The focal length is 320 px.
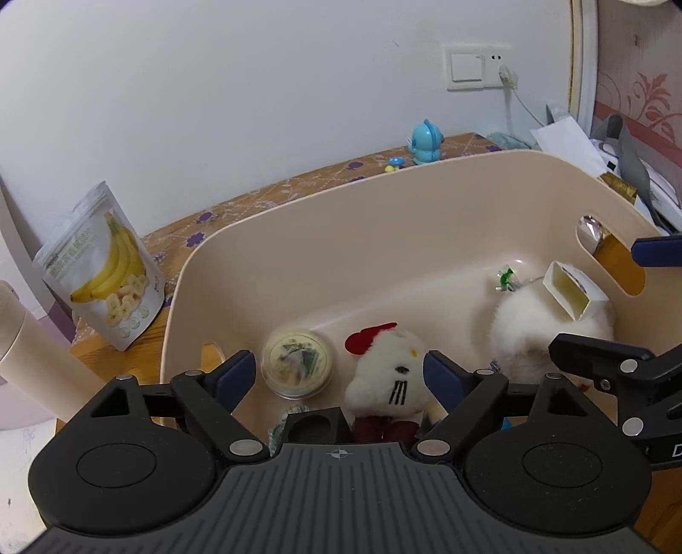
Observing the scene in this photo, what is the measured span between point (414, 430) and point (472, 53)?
0.580 metres

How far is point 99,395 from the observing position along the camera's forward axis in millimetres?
72

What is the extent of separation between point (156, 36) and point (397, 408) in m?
0.498

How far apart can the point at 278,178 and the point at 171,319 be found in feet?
1.275

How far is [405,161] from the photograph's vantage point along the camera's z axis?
18.05 inches

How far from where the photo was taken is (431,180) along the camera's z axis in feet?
0.710

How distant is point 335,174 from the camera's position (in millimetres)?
469

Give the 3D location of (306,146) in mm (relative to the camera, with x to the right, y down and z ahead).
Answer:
(-52, -208, 468)

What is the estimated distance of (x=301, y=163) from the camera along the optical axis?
48.5cm

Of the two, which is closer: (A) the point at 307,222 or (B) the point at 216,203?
(A) the point at 307,222

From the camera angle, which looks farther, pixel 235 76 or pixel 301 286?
pixel 235 76

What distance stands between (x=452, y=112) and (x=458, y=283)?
0.393 m

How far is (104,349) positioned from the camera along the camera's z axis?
301 millimetres

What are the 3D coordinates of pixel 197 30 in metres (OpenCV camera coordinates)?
(-0.189, -0.333, 0.295)

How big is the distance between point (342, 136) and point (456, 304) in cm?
34.4

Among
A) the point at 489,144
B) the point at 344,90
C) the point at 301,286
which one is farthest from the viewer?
the point at 489,144

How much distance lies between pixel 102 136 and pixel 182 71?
0.154 metres

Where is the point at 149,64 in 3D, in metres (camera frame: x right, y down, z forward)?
(-0.259, -0.292, 0.301)

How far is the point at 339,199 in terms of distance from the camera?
0.687ft

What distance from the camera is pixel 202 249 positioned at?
189mm

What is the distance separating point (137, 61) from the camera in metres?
0.289

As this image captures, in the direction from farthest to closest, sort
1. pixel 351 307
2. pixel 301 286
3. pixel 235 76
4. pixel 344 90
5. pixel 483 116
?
1. pixel 483 116
2. pixel 344 90
3. pixel 235 76
4. pixel 351 307
5. pixel 301 286
